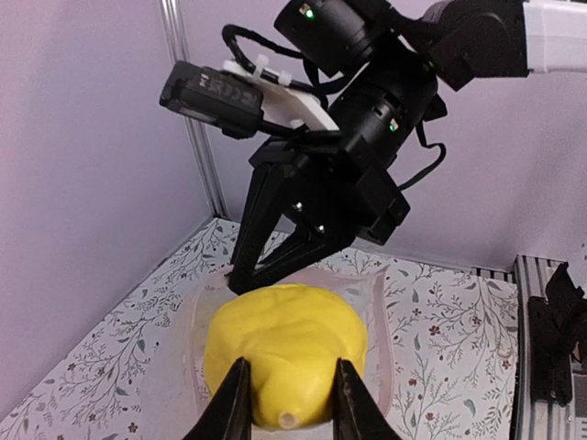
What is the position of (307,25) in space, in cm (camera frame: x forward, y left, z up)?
(18.0, -1.1, 12.6)

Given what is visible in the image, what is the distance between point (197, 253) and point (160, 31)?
1.647 ft

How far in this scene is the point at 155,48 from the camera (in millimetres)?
562

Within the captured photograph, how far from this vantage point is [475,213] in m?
0.523

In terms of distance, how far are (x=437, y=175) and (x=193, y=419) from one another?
560 millimetres

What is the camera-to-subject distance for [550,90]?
13.81 inches

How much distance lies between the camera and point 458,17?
148mm

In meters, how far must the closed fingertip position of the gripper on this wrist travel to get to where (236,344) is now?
0.022

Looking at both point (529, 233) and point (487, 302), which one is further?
point (529, 233)

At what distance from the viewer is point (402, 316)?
465 millimetres

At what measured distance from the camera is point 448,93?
1.445 feet

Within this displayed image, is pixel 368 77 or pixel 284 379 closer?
pixel 284 379

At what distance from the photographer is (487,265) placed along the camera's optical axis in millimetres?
562

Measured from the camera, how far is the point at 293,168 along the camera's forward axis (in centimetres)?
16.7

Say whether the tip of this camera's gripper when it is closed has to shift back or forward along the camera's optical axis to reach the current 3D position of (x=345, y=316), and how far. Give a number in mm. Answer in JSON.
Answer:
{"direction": "forward", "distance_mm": 19}

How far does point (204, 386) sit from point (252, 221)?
1.142ft

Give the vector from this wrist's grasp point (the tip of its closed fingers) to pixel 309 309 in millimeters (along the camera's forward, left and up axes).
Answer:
(19, -7, 17)

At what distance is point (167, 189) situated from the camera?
0.675 meters

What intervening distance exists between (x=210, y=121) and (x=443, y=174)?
48.2 cm

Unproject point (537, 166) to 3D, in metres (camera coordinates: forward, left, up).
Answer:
(0.423, -0.431, 0.087)

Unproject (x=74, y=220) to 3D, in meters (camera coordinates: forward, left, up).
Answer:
(0.476, 0.392, -0.008)

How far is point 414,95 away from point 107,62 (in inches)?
21.80

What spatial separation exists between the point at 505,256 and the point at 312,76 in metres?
0.560

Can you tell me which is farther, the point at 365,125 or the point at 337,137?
the point at 365,125

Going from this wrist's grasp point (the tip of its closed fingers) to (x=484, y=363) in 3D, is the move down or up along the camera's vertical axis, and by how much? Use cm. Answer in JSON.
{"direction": "down", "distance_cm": 16.3}

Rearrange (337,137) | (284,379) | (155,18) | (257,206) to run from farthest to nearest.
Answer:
(155,18), (257,206), (337,137), (284,379)

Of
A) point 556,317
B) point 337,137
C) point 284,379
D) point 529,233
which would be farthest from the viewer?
point 529,233
